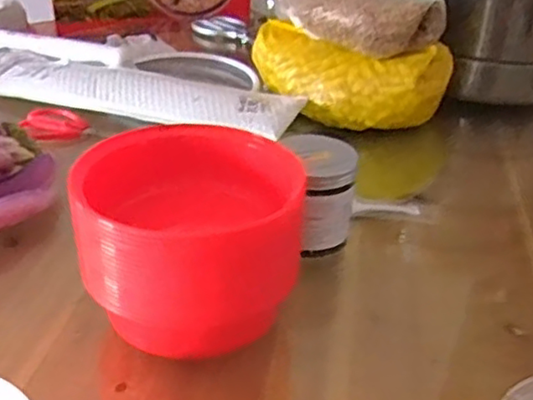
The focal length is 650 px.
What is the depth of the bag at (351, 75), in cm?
85.0
